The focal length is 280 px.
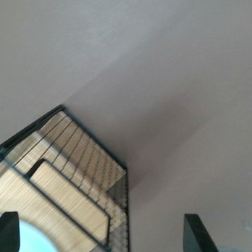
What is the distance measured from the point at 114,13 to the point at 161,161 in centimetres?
25.7

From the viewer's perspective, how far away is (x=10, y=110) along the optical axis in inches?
18.26

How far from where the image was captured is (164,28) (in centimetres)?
43.7

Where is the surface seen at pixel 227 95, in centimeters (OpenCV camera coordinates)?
(16.7, -5.1, 46.3)

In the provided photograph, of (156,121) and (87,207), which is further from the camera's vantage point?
(156,121)

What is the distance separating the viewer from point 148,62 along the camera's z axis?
0.449m

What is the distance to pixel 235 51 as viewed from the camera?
1.465 feet

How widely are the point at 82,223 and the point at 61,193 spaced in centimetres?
4.7

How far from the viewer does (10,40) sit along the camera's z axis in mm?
438

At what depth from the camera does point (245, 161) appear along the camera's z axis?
0.492m

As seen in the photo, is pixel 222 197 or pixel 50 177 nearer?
pixel 50 177

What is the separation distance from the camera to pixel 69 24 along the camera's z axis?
43.3 centimetres

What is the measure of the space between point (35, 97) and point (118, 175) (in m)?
0.188

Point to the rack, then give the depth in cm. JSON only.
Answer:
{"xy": [79, 169], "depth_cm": 32.7}

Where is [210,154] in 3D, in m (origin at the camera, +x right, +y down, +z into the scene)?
(0.146, 0.049, 0.488)

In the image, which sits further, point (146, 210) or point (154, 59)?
point (146, 210)

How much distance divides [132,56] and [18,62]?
183mm

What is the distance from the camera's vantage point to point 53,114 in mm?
406
